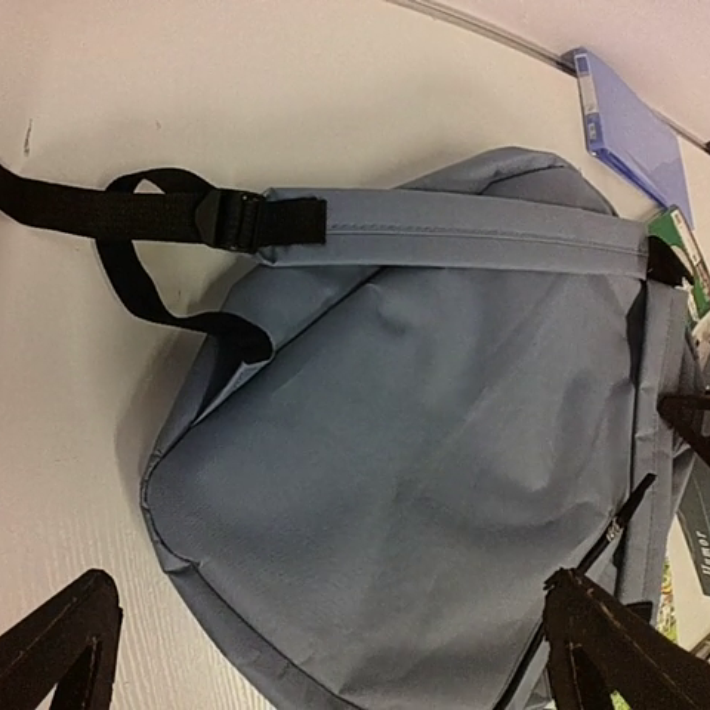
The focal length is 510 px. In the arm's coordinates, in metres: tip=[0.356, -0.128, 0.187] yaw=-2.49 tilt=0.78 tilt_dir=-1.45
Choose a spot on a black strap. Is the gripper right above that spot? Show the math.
Black strap: at (129, 207)
Going straight down, the gripper lands at: (194, 515)
Gap right in the image: about -0.042 m
Gap up in the image: about 0.154 m
Image right, in the arm's axes = (cos(yaw), sin(yaw)) = (cos(-2.49), sin(-2.49)) = (-0.795, -0.606)
Image up, in the arm's axes = (-sin(yaw), cos(yaw)) = (0.606, -0.795)
Move = gap right * image right + gap up * image up = -0.042 * (-0.795, -0.606) + 0.154 * (0.606, -0.795) = (0.127, -0.097) m
New position = tip + move = (0.356, -0.128) + (0.127, -0.097) = (0.483, -0.225) m
Distance to move = sqrt(0.127^2 + (-0.097)^2) = 0.160 m
Lined up (within 0.02 m)? 0.160 >= 0.02, so no
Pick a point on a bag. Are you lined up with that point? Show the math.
Bag: at (440, 429)
Going straight down, the gripper lands at: (194, 515)
Gap right in the image: about 0.138 m
Gap up in the image: about 0.043 m
Image right, in the arm's axes = (cos(yaw), sin(yaw)) = (cos(-2.49), sin(-2.49)) = (-0.795, -0.606)
Image up, in the arm's axes = (-sin(yaw), cos(yaw)) = (0.606, -0.795)
Move = gap right * image right + gap up * image up = 0.138 * (-0.795, -0.606) + 0.043 * (0.606, -0.795) = (-0.084, -0.118) m
New position = tip + move = (0.356, -0.128) + (-0.084, -0.118) = (0.272, -0.246) m
Distance to move = sqrt((-0.084)^2 + (-0.118)^2) = 0.145 m
Lined up (within 0.02 m)? 0.145 >= 0.02, so no
